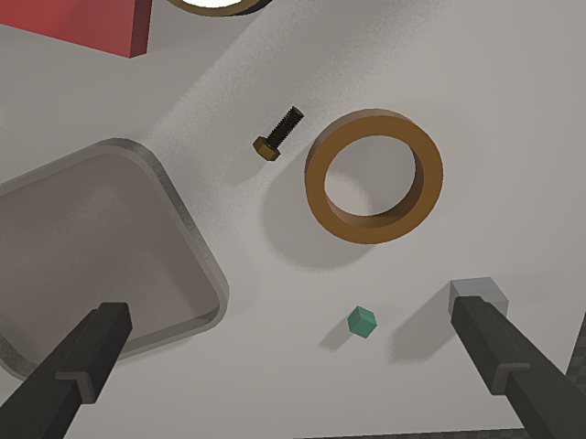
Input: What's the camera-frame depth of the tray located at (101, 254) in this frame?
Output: 37.1 centimeters
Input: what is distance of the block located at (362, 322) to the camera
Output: 38.9 centimeters
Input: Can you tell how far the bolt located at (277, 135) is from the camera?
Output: 31.7 centimeters
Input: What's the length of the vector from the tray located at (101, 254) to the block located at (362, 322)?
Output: 24.0 centimeters
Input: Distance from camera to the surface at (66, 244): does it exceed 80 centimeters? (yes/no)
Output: no
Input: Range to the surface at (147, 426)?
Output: 47.1 centimeters
